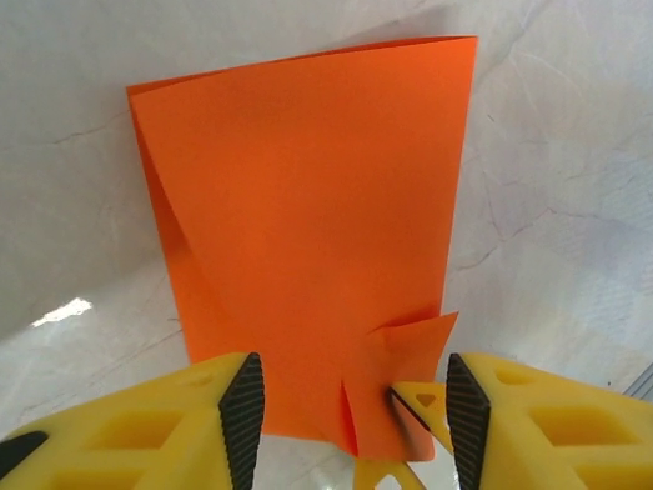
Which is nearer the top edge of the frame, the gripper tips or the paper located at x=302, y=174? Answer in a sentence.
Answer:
The paper located at x=302, y=174 is closer to the top edge than the gripper tips.
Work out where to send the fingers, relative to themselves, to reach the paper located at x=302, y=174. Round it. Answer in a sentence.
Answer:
The paper located at x=302, y=174 is 0.01 meters left, 0.02 meters up and 0.05 meters forward.
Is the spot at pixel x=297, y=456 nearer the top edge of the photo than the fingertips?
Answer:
No.
